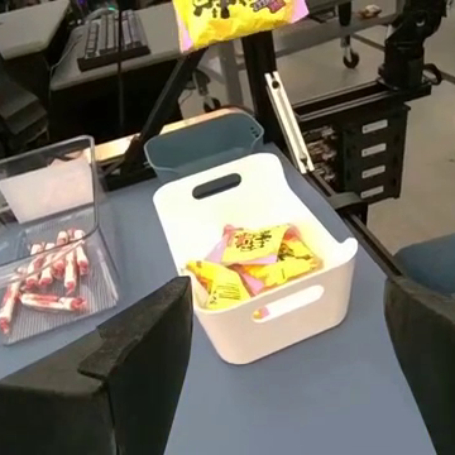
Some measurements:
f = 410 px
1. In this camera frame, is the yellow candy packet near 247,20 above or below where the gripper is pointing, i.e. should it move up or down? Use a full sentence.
To point straight at the yellow candy packet near 247,20, the robot's hand shifts in its camera picture up.
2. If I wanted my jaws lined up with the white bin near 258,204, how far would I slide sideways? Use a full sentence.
To line the gripper up with the white bin near 258,204, it needs to move 5 millimetres left.
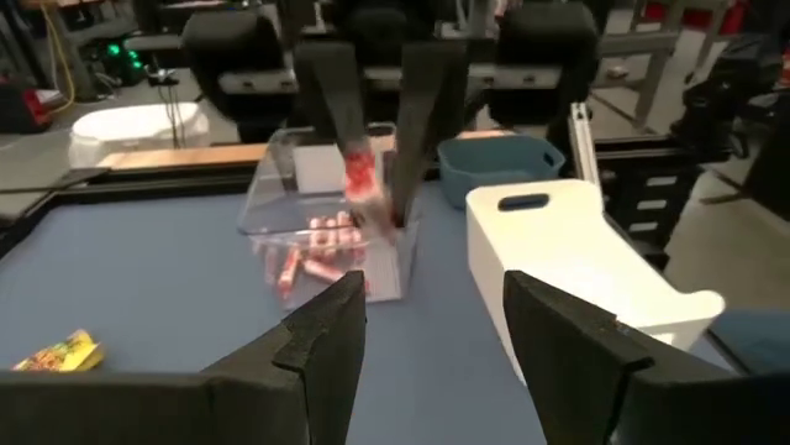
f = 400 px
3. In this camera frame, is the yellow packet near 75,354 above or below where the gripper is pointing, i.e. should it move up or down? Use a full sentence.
To point straight at the yellow packet near 75,354, the robot's hand shifts in its camera picture down.
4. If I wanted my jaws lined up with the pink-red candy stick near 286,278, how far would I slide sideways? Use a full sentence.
To line the gripper up with the pink-red candy stick near 286,278, it needs to move 111 millimetres left.
